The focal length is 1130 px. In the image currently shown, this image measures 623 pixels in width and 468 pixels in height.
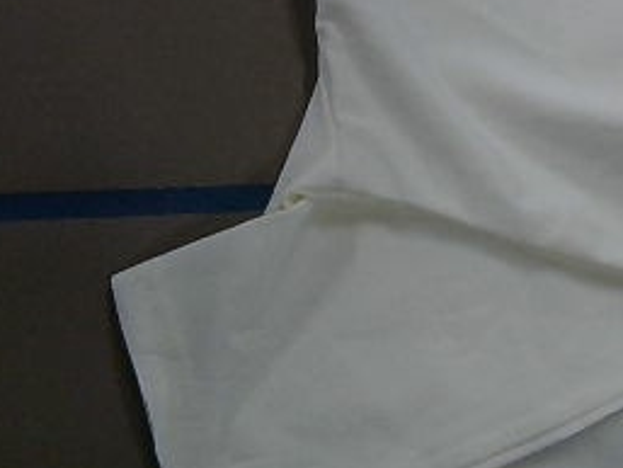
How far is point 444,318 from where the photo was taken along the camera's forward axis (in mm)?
404

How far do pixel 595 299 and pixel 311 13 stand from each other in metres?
0.15

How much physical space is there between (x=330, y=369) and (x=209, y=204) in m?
0.07

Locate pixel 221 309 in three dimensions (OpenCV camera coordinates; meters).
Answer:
(-0.030, 0.026, 0.405)

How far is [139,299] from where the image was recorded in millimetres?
406

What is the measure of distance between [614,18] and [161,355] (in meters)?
0.21

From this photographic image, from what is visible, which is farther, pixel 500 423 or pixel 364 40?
pixel 364 40

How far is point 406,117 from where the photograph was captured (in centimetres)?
41.9

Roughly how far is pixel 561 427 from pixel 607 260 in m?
0.06

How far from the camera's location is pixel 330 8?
0.43m

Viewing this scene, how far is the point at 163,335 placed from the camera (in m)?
0.40

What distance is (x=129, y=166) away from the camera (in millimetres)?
418

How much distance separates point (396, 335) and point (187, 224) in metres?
0.08

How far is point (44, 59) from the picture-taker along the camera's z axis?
426 mm

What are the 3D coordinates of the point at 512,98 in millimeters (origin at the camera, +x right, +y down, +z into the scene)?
(76, -51, 421)

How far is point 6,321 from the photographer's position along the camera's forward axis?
0.41 metres

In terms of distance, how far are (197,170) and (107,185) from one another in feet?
0.10

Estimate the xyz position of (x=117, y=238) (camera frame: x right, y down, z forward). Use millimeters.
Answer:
(-67, 1, 412)

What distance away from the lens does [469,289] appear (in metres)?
0.41
